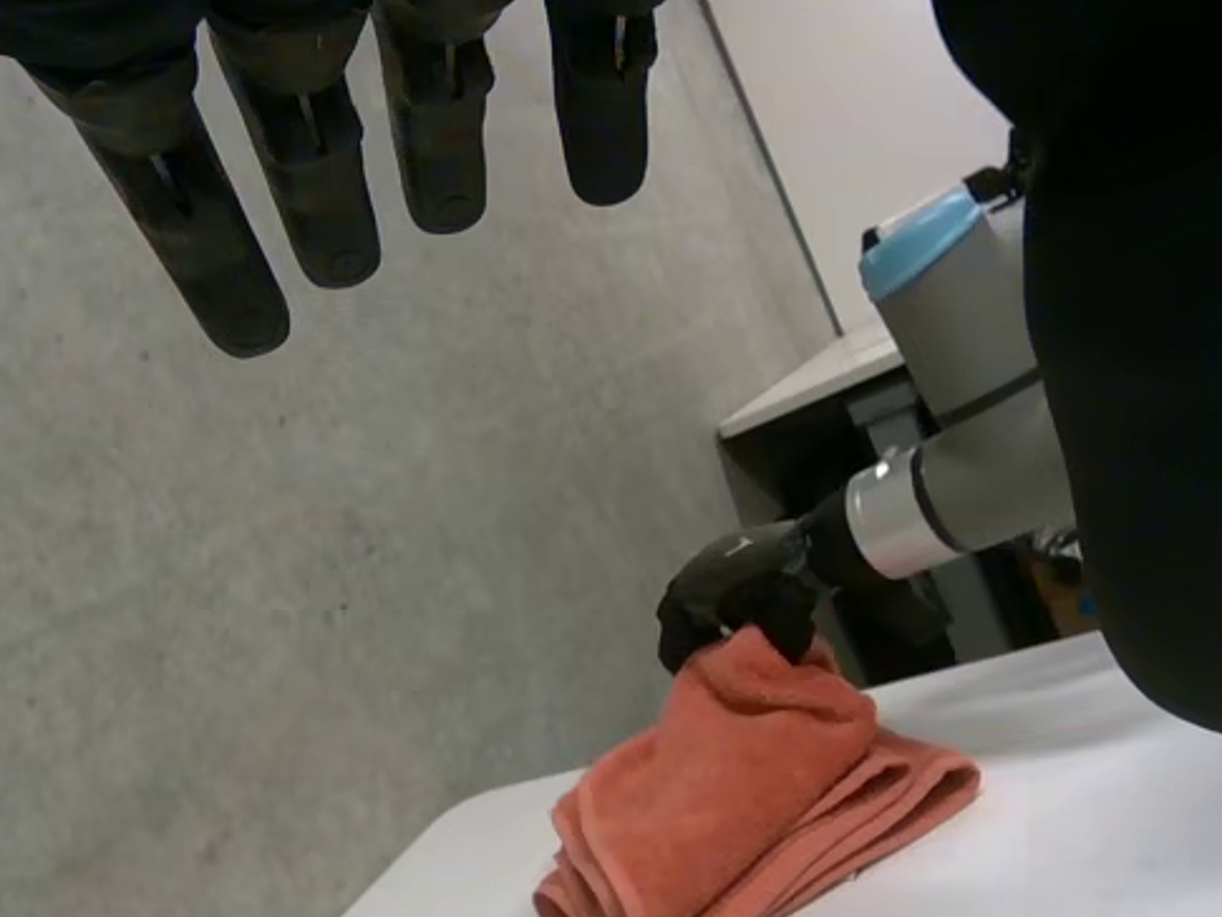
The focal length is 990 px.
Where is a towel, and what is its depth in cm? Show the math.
Pixel: (749, 809)
Endpoints: (538, 913), (872, 706)
Apparent size = √((872 - 538)² + (913 - 706)²) = 393 px
Physical size ≈ 22.3 cm
Depth = focal length × physical size / apparent size = 990 × 22.3 / 393 = 56.2 cm
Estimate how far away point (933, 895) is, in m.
0.466
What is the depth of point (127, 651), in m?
0.700
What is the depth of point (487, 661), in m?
1.037
